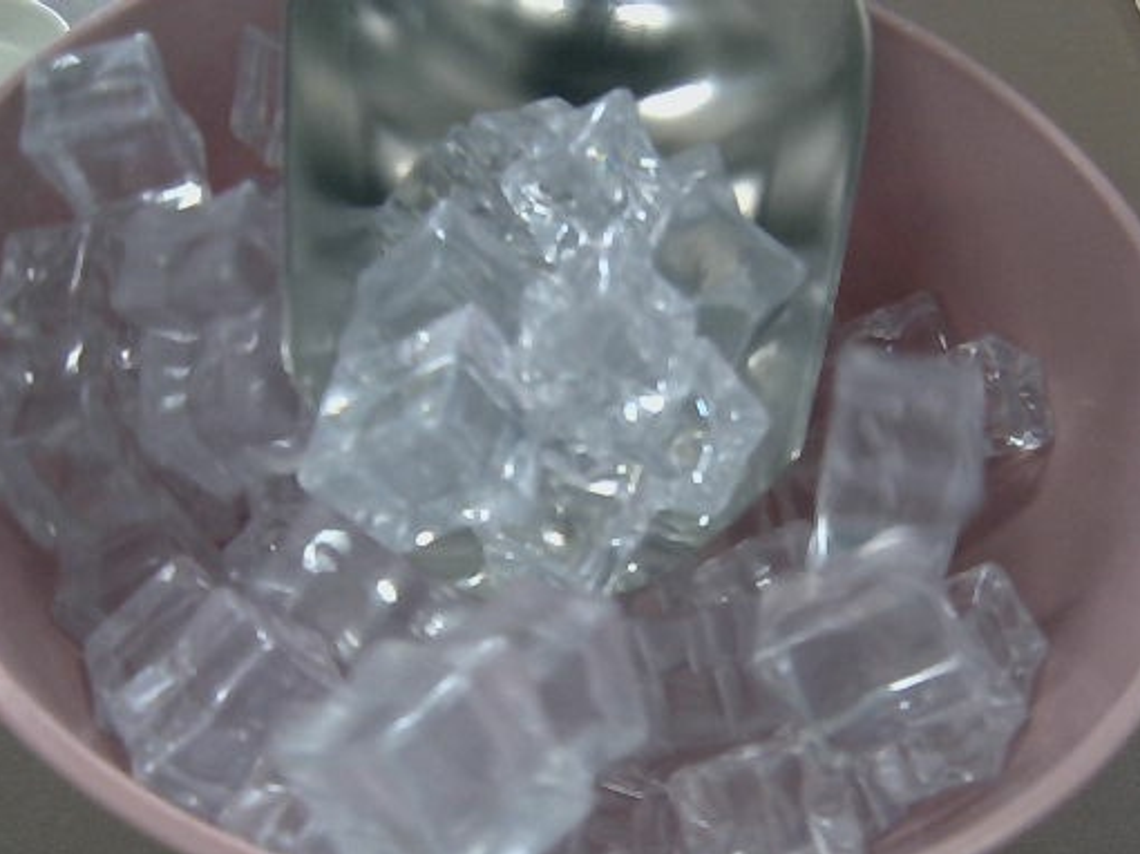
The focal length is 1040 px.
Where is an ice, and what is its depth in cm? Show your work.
Pixel: (106, 133)
Endpoints: (25, 155), (185, 113)
Apparent size = √((185 - 25)² + (155 - 113)²) = 165 px
True size ≈ 2.7 cm
Distance = focal length · true size / apparent size = 1040 · 2.7 / 165 = 17.0 cm
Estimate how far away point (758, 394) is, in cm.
18.7
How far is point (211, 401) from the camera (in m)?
0.18
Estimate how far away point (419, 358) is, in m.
0.18
